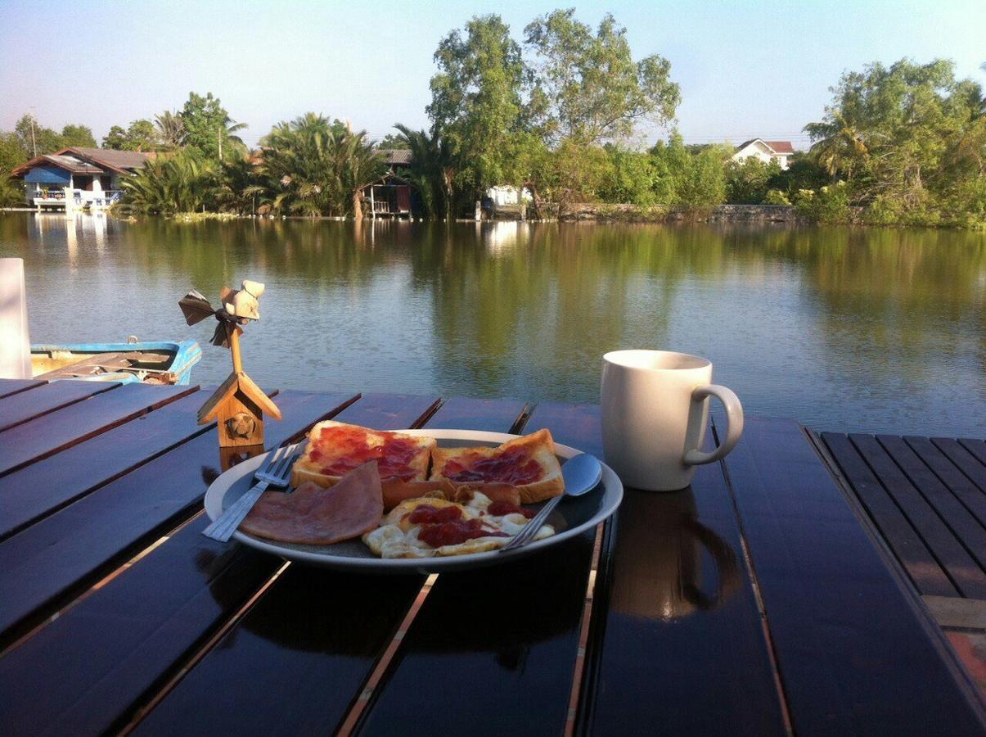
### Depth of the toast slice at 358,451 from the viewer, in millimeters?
around 764 mm

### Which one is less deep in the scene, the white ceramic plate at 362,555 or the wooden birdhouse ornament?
the white ceramic plate

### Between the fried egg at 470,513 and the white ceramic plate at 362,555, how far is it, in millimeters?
around 75 mm

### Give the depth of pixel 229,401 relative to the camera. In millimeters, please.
around 833 mm

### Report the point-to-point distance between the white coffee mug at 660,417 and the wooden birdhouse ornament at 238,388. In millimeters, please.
around 317 mm

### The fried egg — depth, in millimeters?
around 669 mm

